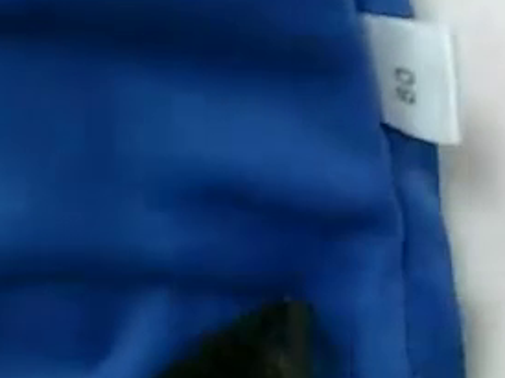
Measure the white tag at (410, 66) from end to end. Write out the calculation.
Actual size ≈ 1.8 cm
Opposite edges: (406, 19), (418, 140)
Size in pixels = √((418 - 406)² + (140 - 19)²) = 122 px
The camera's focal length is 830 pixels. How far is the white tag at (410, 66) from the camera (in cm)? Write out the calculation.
Distance from the camera = focal length × actual size / size in pixels = 830 × 1.8 / 122 = 12.2 cm
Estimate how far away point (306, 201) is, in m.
0.123
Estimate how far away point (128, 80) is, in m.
0.117
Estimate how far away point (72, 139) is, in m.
0.118
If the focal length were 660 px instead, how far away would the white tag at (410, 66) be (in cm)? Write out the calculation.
Distance from the camera = focal length × actual size / size in pixels = 660 × 1.8 / 122 = 9.7 cm
